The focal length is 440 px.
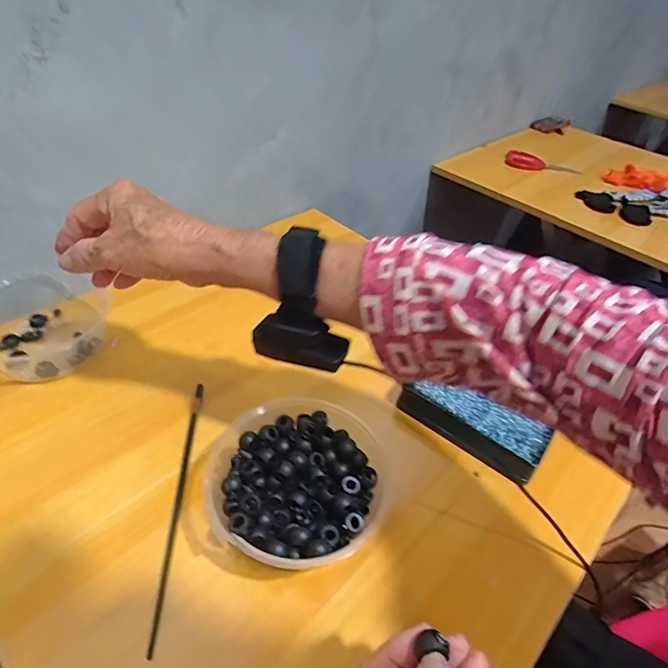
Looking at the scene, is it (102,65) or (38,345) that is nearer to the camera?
(102,65)

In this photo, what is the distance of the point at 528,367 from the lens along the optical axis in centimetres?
24.8

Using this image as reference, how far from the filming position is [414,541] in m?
0.370

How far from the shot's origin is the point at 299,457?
0.362 m

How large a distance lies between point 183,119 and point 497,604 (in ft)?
1.989

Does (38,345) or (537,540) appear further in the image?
(38,345)

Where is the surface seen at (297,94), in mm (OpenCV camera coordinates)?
(-53, -352, 646)

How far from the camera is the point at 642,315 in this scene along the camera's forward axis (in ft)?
0.719

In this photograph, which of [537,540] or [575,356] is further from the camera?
[537,540]

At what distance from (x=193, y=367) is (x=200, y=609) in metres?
0.236

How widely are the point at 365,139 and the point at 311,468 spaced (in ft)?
2.073

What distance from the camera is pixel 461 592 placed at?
345mm

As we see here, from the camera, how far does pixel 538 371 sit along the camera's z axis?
24.8cm

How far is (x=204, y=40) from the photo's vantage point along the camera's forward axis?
0.510 metres

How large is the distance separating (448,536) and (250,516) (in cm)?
17.2

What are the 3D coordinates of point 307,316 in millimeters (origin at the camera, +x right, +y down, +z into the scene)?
(-19, -12, 315)

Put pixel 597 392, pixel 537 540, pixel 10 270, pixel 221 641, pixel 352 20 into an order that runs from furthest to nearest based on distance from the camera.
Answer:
pixel 352 20
pixel 10 270
pixel 537 540
pixel 221 641
pixel 597 392

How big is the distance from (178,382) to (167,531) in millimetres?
156

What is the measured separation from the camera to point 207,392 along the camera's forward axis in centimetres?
45.7

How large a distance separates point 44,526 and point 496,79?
1.181 m

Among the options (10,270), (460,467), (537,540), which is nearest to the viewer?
(537,540)

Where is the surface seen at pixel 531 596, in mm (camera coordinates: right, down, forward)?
(154, 206, 342)

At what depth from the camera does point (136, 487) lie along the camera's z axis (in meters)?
0.378
